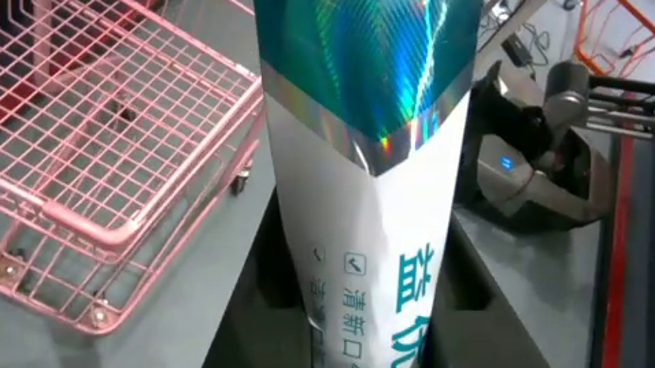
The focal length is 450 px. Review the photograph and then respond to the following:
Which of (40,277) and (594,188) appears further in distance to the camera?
(594,188)

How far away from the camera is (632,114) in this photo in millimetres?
1349

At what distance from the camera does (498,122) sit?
166.9cm

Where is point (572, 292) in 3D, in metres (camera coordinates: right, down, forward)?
(0.870, 0.388, 1.634)

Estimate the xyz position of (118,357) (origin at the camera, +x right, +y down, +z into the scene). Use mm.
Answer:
(-475, 395, 1002)

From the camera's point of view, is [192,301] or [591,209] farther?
[591,209]

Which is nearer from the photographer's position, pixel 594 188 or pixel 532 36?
pixel 594 188

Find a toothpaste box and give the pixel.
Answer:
(374,82)

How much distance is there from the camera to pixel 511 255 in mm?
1578

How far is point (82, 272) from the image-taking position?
1.02 meters

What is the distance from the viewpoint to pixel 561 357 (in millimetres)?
1503

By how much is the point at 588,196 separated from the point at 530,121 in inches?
12.58

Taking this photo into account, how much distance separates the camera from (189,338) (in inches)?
42.47

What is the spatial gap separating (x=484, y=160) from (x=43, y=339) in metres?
1.25

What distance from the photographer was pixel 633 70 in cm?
249.8

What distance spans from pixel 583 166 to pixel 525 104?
0.30 metres

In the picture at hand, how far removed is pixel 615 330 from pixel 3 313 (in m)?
1.79

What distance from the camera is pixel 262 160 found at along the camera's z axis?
4.305 ft
